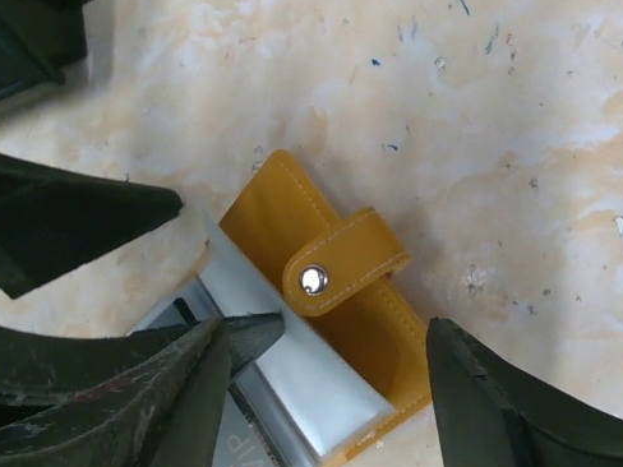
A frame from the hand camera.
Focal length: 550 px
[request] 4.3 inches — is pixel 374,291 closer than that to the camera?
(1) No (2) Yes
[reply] 1
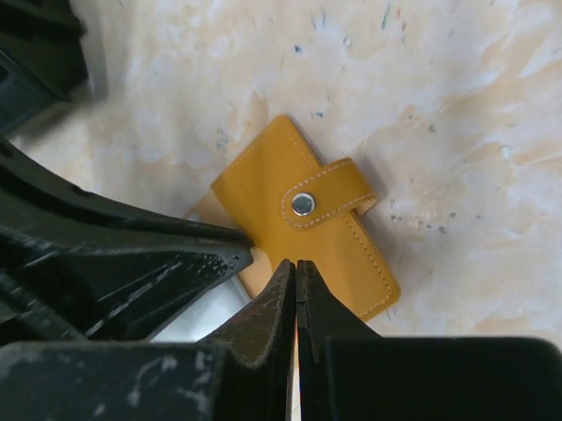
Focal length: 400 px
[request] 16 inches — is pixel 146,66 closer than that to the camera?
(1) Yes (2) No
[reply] 1
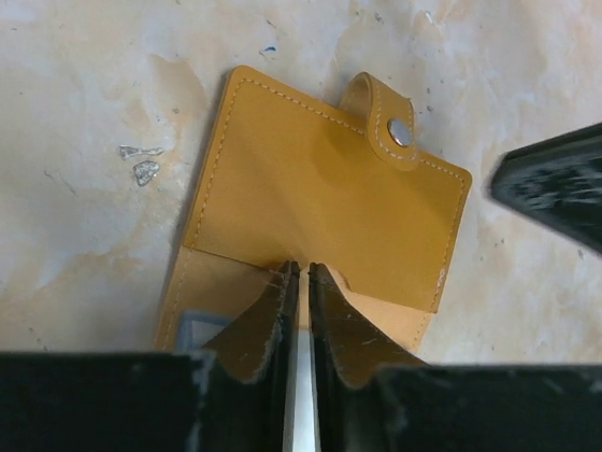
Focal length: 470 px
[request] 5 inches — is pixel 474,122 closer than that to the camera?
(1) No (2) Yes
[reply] 1
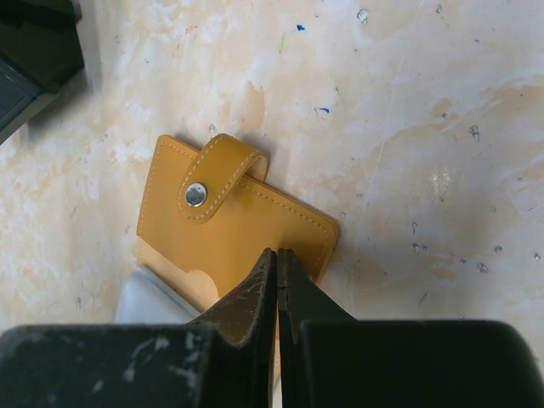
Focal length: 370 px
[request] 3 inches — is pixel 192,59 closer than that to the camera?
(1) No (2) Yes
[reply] 1
